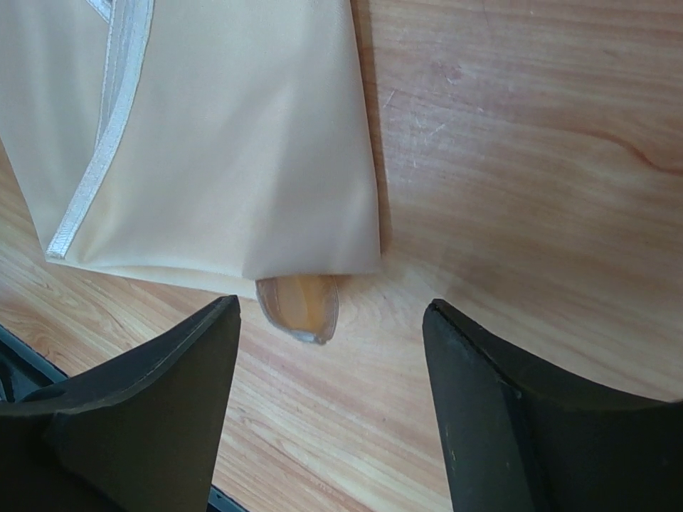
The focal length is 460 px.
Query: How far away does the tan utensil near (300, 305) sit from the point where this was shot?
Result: 16.4 centimeters.
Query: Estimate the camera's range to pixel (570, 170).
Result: 12.3 centimeters.
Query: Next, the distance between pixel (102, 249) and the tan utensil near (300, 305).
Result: 15.5 centimeters.
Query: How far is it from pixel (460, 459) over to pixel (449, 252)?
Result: 6.5 centimeters.
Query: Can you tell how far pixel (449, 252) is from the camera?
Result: 14.9 centimeters.
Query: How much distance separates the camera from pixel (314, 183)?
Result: 16.6 centimeters.
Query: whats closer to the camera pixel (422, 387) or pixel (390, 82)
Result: Pixel (390, 82).
